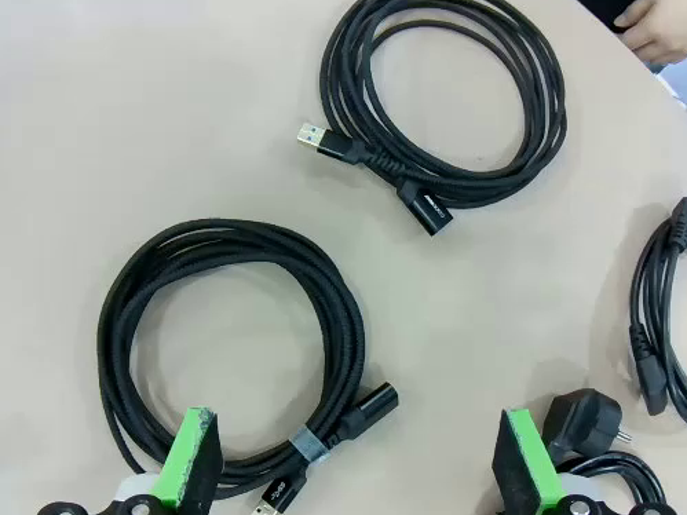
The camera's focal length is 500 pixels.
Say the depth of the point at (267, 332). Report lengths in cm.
24.7 cm

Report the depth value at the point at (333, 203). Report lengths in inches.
10.5 in

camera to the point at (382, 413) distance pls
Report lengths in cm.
23.7 cm

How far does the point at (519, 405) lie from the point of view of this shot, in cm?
26.5 cm

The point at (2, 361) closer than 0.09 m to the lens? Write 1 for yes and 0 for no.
0

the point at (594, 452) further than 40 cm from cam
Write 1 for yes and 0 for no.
0

